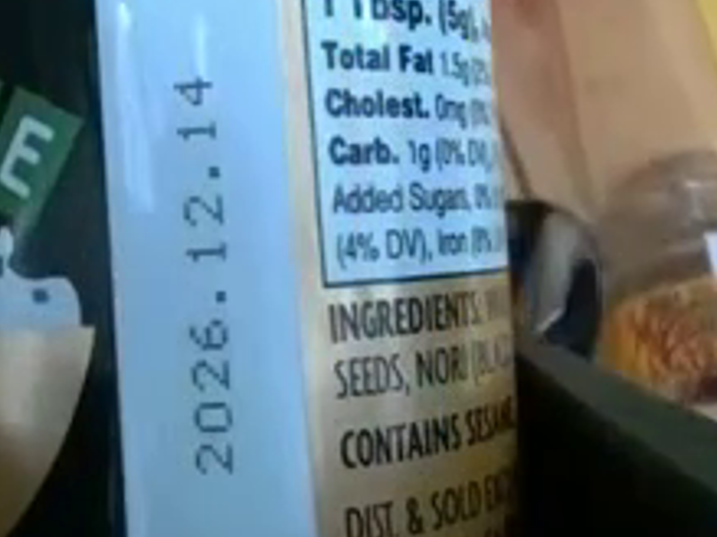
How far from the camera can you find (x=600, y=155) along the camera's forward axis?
27.0 centimetres

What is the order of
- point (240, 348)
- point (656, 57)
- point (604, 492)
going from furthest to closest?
1. point (656, 57)
2. point (604, 492)
3. point (240, 348)

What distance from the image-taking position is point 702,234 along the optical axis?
0.723ft

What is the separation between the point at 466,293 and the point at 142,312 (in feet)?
0.089

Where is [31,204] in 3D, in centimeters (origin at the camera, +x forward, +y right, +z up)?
(7.5, -2.4, 0.5)

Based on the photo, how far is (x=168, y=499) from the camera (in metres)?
0.075

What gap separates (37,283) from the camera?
0.075m

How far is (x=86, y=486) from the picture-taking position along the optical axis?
74 mm

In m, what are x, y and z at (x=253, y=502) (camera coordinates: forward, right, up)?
(0.076, -0.008, -0.016)

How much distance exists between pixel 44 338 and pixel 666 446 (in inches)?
1.93

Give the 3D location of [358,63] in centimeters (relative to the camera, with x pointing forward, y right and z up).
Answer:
(8.1, 0.0, 1.5)

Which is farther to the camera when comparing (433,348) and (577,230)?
(577,230)

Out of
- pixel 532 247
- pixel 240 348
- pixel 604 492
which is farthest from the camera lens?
pixel 532 247

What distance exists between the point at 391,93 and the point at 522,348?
37 millimetres

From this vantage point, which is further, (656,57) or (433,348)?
(656,57)

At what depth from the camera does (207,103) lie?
0.075 meters

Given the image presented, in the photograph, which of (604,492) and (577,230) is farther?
(577,230)

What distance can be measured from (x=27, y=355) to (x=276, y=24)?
3.0 cm

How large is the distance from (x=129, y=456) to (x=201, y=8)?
0.032 metres

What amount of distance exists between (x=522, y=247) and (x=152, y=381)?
0.543 ft

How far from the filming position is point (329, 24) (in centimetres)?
7.9

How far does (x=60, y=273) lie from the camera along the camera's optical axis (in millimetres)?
75

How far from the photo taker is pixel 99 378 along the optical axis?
74 millimetres
